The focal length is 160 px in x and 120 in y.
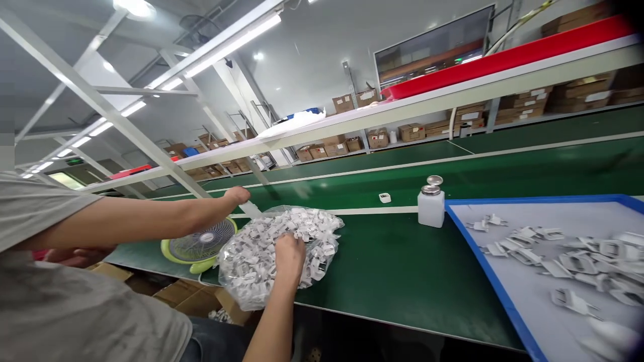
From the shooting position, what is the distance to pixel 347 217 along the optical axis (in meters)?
0.585

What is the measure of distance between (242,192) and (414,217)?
624 millimetres

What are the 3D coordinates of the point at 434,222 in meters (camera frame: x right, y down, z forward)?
(0.328, 0.160, 0.447)

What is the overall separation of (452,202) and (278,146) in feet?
2.057

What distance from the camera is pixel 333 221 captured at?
1.859ft

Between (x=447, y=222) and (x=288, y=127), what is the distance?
0.615 m

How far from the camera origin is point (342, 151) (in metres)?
3.428

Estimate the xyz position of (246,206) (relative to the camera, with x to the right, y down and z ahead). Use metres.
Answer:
(-0.326, 0.162, 0.710)

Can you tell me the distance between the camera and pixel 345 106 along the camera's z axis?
107.06 inches

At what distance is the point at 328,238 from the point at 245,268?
0.887 ft

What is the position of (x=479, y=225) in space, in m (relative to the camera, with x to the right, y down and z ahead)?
(0.413, 0.155, 0.406)

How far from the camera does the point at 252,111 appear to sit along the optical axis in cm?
336.2

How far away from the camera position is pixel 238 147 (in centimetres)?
60.5

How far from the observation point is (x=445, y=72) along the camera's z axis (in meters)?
0.322

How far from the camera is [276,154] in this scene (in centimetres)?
438.3

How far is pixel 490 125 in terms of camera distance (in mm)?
2534
